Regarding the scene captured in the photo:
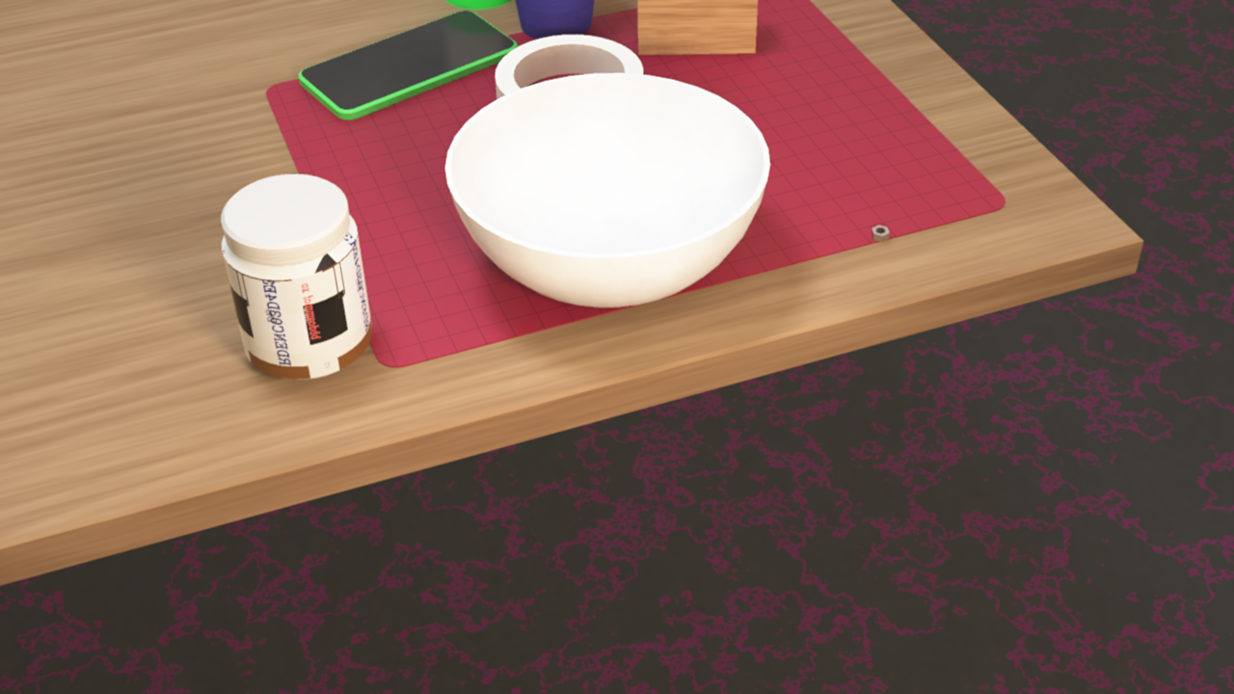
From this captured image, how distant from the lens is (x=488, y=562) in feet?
6.02

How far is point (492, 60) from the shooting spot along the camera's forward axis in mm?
1135

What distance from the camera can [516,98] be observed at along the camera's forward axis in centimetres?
97.3

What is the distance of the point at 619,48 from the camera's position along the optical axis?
1107 millimetres

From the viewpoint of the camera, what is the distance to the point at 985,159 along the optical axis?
1.04 metres

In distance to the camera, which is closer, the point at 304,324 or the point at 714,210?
the point at 304,324

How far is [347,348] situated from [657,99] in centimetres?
25.5

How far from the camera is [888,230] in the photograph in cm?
97.6

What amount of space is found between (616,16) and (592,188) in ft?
0.78

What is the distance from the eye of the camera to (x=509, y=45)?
3.752 ft

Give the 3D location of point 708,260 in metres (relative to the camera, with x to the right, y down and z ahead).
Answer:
(0.050, -0.048, 0.882)

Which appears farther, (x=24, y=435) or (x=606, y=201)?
(x=606, y=201)

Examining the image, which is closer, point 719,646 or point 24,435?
point 24,435

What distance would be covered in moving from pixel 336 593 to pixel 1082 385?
3.186 ft

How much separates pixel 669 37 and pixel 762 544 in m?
0.85

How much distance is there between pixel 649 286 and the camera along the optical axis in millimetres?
875

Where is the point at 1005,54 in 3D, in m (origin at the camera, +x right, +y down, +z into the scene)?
(0.647, -0.488, 2.660)
